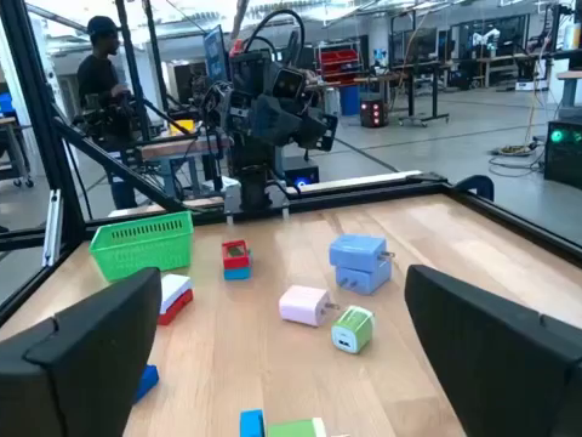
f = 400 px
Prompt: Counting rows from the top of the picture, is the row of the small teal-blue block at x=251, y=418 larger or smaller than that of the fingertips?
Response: Larger

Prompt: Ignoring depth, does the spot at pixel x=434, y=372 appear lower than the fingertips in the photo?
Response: Yes

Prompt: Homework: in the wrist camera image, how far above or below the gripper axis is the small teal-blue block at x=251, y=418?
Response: 6.7 inches down

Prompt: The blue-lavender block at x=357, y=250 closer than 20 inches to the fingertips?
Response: Yes

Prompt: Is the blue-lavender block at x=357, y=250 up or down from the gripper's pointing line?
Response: Down

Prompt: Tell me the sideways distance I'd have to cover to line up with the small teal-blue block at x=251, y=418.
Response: 0.5 inches to the left

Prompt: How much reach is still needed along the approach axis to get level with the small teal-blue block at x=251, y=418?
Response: 4.4 inches

